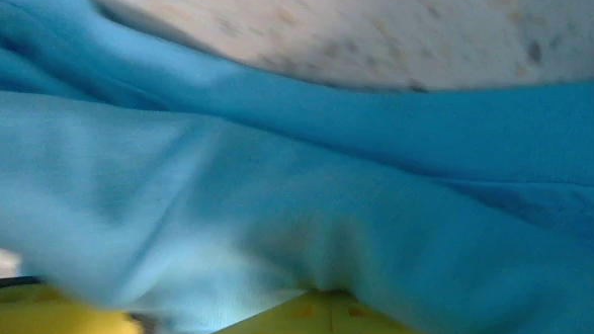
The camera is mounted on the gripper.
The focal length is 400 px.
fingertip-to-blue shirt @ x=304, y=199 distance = 2.9 cm
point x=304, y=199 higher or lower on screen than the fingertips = higher
